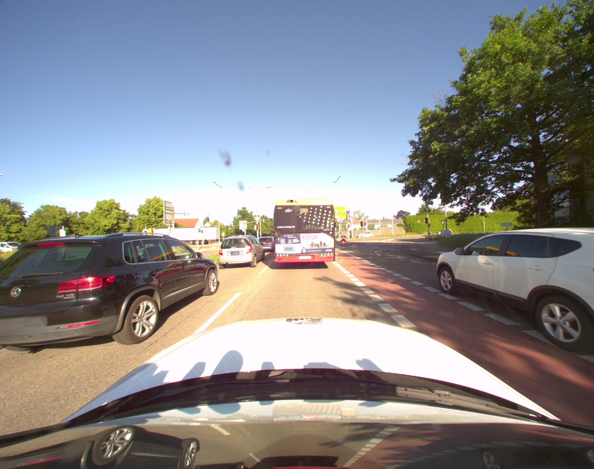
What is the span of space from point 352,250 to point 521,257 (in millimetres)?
16143

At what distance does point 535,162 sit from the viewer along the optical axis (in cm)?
1155

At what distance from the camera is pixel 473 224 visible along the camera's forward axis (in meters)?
65.3

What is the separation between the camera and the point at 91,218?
53940 millimetres

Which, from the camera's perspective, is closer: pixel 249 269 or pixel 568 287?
pixel 568 287

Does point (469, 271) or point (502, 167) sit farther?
point (502, 167)

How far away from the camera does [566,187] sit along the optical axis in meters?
14.5

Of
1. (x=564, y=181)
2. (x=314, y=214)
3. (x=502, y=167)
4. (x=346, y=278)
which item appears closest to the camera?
(x=346, y=278)

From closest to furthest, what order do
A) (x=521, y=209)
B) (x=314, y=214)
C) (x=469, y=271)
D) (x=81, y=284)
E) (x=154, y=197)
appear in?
(x=81, y=284) < (x=469, y=271) < (x=314, y=214) < (x=521, y=209) < (x=154, y=197)

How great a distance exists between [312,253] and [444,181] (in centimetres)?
980

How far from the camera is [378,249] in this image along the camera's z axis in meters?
19.7

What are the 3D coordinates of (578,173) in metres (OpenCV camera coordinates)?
(16.49, -3.53, 13.24)

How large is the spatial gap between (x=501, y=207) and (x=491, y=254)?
1643 centimetres

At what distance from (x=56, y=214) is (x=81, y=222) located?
15.6 feet

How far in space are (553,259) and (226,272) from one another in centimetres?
950

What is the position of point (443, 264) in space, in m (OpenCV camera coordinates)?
(3.63, 0.79, 5.68)

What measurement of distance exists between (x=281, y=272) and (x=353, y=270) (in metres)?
2.94

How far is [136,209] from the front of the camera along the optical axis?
54.6m

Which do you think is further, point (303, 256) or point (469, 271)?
point (303, 256)

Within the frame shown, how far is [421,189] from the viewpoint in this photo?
14625mm

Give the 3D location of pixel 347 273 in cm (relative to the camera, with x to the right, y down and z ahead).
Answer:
(175, 151, 840)

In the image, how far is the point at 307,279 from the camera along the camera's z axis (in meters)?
7.43

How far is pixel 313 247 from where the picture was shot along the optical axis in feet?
30.1
